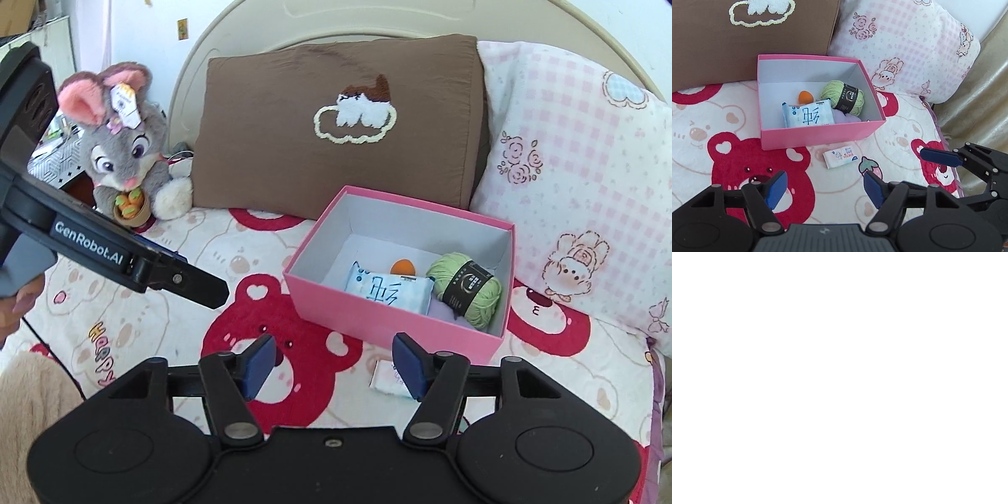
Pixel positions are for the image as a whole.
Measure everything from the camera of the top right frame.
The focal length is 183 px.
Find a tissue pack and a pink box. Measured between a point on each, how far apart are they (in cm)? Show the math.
Tissue pack: pixel (808, 115), depth ≈ 41.8 cm
Pink box: pixel (822, 134), depth ≈ 39.3 cm
Difference across the image ≈ 5.3 cm
Depth difference = 41.8 − 39.3 = 2.5 cm
Straight-line distance = √(difference across the image² + depth difference²) = √(5.3² + 2.5²) = 5.9 cm
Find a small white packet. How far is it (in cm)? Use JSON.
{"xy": [840, 156], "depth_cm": 44.1}
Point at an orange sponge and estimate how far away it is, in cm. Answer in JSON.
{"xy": [805, 96], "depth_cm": 47.0}
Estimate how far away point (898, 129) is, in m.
0.560
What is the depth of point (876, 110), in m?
0.446
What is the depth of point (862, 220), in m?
0.392
